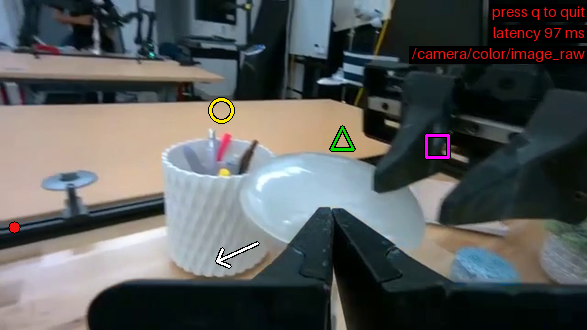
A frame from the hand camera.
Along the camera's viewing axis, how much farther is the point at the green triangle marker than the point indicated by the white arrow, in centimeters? The point at the green triangle marker is farther by 59.4 centimetres.
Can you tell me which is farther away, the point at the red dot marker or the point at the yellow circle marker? The point at the yellow circle marker is the farther one.
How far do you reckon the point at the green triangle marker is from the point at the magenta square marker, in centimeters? That's roughly 73.8 centimetres.
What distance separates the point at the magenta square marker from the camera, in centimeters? I'd say 16.4 centimetres.
